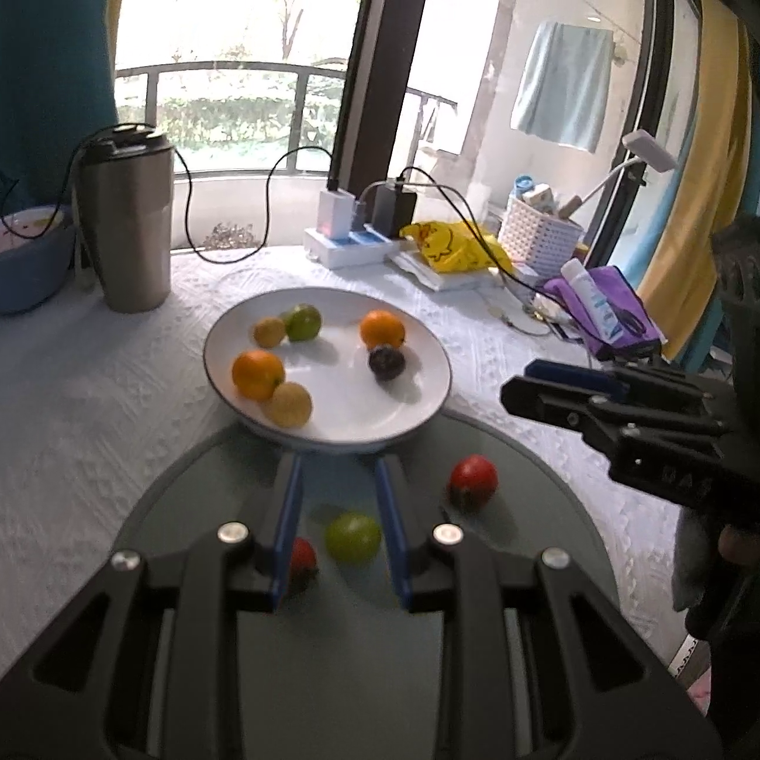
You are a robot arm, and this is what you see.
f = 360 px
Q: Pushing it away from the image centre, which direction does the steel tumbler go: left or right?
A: Left.
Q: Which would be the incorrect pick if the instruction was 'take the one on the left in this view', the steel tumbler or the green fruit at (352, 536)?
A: The green fruit.
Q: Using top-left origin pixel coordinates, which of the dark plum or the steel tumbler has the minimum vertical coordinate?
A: The steel tumbler.
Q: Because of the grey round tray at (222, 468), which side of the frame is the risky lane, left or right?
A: Left.
